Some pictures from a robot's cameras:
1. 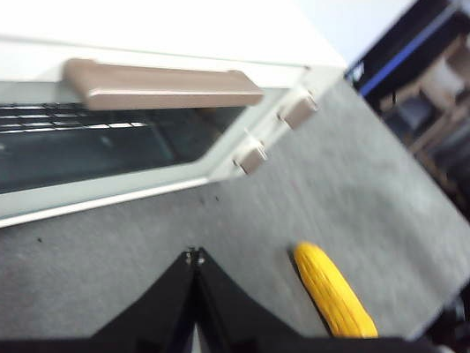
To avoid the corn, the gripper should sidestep left.
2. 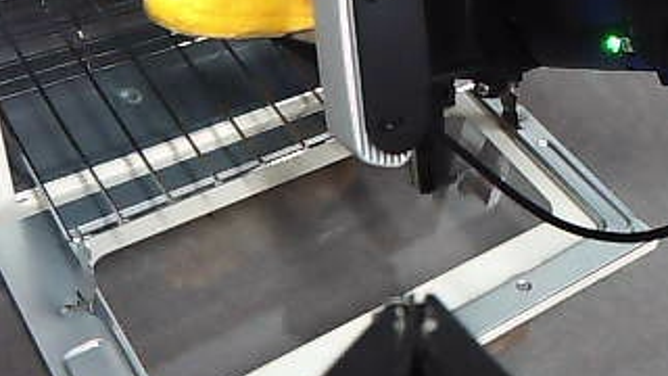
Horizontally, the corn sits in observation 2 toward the left.
